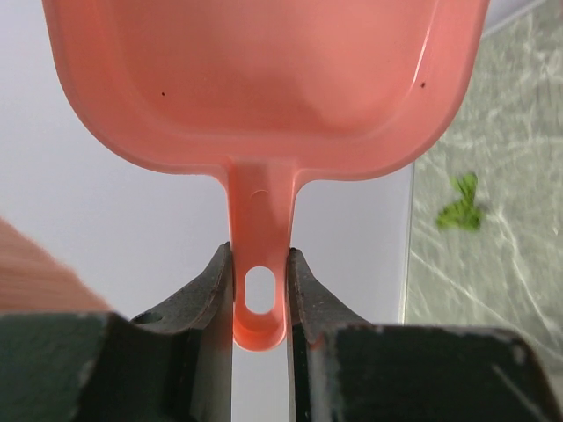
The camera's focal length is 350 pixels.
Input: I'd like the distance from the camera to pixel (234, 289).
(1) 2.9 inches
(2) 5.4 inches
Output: 2
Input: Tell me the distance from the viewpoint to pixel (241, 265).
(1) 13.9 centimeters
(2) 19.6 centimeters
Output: 1
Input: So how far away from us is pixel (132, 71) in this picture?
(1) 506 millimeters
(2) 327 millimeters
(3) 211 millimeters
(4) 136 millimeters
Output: 4
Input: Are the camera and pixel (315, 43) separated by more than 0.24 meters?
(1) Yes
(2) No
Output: 2
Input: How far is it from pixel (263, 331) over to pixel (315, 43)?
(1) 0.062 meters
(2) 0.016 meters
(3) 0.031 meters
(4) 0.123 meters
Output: 4
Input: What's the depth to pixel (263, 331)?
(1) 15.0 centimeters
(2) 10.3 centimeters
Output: 1
